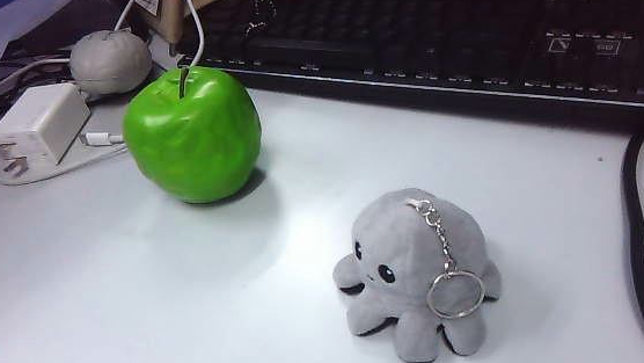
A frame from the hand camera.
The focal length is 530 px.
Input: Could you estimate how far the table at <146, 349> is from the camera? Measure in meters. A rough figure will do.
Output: 0.27 m
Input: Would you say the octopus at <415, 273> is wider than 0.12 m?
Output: nope
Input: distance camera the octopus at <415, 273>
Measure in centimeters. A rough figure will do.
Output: 23 cm
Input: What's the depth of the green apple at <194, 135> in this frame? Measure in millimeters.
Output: 299 mm
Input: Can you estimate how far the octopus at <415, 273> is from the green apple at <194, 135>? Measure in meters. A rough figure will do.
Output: 0.16 m
